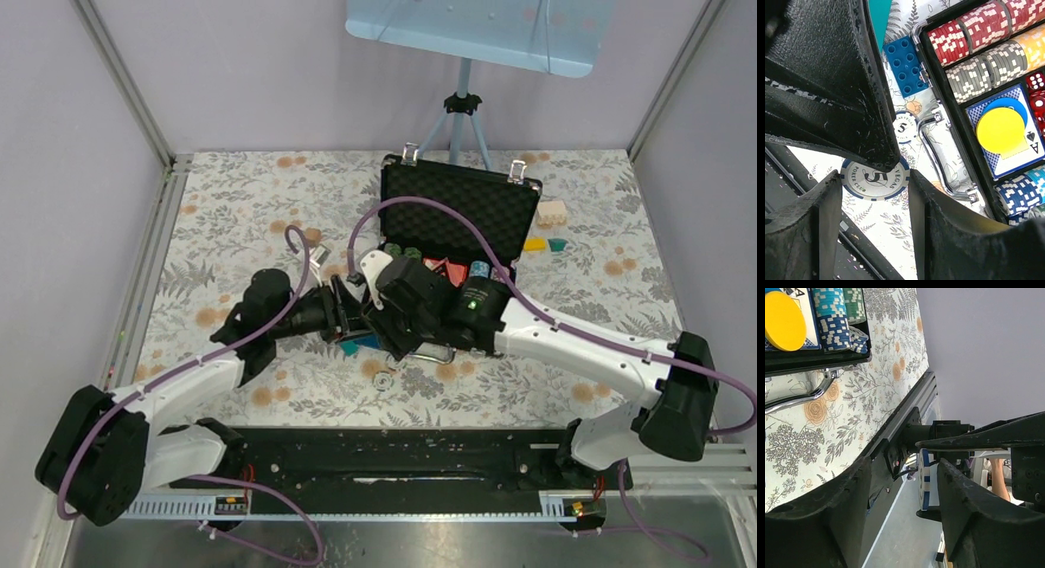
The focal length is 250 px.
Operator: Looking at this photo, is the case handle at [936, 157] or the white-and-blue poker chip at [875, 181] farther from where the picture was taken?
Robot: the case handle
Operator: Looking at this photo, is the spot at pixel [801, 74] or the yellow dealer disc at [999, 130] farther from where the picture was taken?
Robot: the yellow dealer disc at [999, 130]
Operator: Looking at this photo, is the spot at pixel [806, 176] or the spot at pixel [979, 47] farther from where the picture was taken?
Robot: the spot at pixel [806, 176]
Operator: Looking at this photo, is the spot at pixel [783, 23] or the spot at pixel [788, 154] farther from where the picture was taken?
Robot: the spot at pixel [788, 154]
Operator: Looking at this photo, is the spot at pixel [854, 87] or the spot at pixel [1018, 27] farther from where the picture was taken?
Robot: the spot at pixel [1018, 27]
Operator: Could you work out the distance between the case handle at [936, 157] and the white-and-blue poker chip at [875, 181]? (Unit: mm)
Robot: 181 mm
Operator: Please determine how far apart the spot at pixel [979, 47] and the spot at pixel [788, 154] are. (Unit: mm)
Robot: 253 mm
